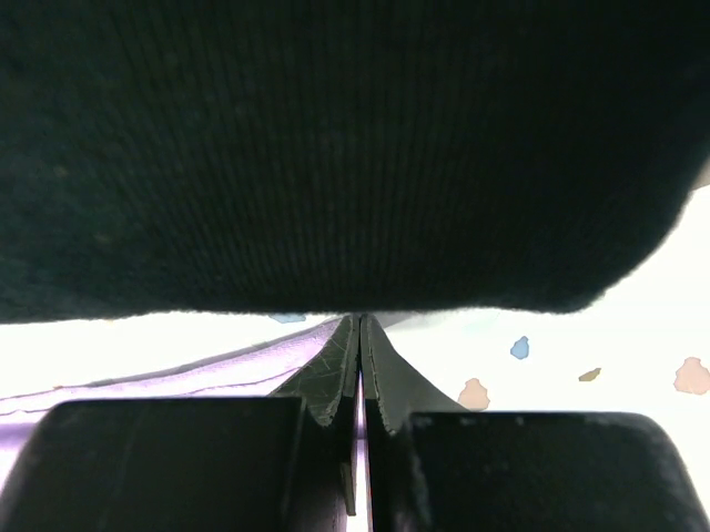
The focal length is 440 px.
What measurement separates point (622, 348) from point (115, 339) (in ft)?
0.62

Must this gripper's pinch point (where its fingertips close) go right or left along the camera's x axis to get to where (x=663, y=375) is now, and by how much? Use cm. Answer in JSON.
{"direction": "right", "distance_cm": 10.5}

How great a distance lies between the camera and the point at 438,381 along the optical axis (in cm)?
16.5

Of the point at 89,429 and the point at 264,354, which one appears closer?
the point at 89,429

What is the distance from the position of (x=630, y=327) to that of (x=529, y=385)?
1.58 inches

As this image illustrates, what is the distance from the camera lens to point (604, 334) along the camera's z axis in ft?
0.47

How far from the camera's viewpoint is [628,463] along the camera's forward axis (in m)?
0.03

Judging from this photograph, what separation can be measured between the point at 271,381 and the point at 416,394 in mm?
112

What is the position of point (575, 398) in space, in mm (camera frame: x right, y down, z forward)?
(78, 47, 161)

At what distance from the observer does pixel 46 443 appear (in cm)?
3.2

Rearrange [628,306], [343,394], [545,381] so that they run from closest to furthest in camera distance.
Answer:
[343,394] → [628,306] → [545,381]

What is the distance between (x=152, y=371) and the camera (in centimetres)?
18.4

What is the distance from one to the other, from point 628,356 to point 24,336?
0.23 meters

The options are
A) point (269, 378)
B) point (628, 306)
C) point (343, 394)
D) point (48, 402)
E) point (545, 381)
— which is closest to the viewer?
point (343, 394)

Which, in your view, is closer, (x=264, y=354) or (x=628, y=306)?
(x=628, y=306)

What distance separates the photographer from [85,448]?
3.2 cm

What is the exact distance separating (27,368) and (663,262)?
253 mm

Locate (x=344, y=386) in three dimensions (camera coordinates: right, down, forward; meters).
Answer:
(-0.004, 0.022, 0.086)

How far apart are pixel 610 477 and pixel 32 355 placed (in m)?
0.23

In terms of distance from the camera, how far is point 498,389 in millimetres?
163

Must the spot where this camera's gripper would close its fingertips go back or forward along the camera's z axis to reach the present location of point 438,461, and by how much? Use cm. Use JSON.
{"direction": "back", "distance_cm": 11.8}

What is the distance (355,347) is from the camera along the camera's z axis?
0.368 feet

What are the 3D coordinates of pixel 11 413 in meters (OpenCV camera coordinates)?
(-0.179, 0.072, 0.219)

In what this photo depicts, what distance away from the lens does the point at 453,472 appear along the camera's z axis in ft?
0.10

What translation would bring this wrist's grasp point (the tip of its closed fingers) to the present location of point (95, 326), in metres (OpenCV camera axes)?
(-0.105, 0.003, 0.023)

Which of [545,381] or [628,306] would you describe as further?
[545,381]

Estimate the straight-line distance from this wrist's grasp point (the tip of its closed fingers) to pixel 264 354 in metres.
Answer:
0.04
